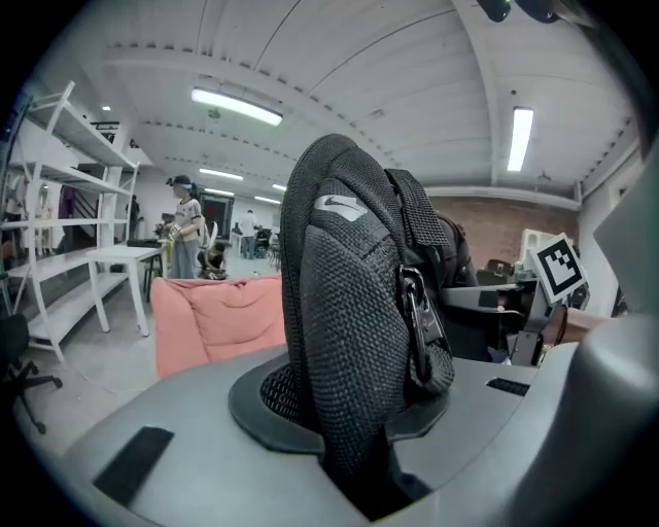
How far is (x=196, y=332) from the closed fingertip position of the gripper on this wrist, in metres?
0.550

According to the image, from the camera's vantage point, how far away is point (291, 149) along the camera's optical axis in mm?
2965

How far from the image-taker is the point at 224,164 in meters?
3.614

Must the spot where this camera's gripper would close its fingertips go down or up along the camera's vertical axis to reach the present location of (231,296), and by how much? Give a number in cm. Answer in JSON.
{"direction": "down", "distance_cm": 7.3}

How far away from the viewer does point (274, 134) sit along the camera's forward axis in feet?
7.830

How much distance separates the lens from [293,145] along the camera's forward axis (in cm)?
278.0

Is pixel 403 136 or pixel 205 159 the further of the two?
pixel 205 159

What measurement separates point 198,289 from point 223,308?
0.364ft

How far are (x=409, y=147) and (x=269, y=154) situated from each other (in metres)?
3.125

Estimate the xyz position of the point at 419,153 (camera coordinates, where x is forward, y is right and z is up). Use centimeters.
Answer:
(231.7, 159.7, 202.0)

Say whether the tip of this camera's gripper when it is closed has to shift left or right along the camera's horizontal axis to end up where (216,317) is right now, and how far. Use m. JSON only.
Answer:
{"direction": "left", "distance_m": 0.408}

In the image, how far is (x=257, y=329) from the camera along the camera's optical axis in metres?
0.556

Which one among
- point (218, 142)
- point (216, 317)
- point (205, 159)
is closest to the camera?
point (216, 317)

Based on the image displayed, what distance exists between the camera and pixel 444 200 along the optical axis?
3077mm

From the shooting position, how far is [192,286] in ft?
1.392

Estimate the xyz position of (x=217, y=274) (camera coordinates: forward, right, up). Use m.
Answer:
(2.511, -2.138, -0.212)

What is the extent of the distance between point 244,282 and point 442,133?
9.771 feet

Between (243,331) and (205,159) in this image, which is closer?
(243,331)

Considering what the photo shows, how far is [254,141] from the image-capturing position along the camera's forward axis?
2.616 metres

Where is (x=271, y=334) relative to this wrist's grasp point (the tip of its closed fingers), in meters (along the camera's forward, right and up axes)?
(0.483, -0.265, -0.244)

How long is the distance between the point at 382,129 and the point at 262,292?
9.188ft

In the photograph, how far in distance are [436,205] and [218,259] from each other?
5140 millimetres

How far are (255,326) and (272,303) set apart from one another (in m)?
0.121

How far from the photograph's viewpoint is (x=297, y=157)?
10.928ft

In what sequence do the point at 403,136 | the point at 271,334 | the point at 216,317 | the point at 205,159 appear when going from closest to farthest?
the point at 216,317
the point at 271,334
the point at 403,136
the point at 205,159

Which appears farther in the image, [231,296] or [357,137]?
[357,137]

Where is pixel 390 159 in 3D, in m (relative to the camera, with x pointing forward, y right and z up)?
(2.751, 1.185, 2.140)
